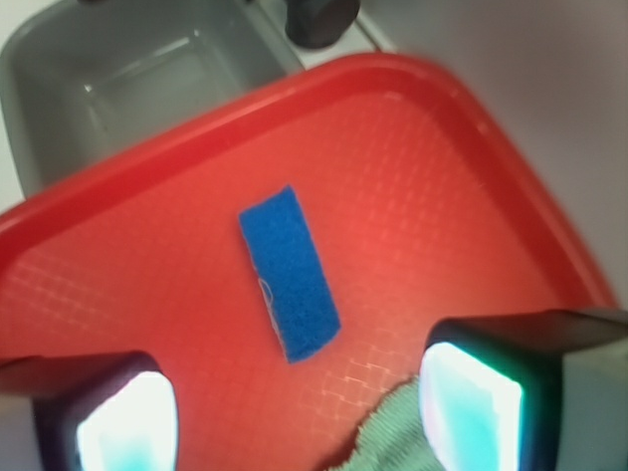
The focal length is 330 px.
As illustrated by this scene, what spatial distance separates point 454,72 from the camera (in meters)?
0.18

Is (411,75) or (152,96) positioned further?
(152,96)

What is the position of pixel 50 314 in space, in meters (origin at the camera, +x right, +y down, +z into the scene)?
(-0.125, 0.037, 0.143)

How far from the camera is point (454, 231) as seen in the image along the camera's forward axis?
163 mm

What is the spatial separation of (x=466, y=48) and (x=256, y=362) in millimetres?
185

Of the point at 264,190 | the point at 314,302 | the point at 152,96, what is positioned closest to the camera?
the point at 314,302

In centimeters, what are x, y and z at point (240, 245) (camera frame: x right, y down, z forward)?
(-3.5, 0.5, 15.6)

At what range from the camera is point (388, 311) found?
151 mm

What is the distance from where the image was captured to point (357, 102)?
180 millimetres

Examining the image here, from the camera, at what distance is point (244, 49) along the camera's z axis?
21.6cm

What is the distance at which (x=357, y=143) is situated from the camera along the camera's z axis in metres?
0.17

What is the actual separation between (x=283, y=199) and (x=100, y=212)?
9.4cm

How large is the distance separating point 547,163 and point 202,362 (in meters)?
0.19

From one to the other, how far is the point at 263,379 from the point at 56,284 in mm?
110

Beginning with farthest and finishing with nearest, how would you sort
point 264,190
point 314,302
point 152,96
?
point 152,96 → point 264,190 → point 314,302

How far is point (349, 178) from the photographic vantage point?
0.550 feet

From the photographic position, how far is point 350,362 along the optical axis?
0.14 m

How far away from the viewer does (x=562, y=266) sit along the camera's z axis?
0.15m

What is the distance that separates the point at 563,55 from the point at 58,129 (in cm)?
29.2

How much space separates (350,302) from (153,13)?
10.15 inches

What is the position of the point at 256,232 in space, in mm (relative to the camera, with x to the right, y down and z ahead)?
(-24, -1, 139)

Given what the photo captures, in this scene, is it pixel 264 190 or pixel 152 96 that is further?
pixel 152 96
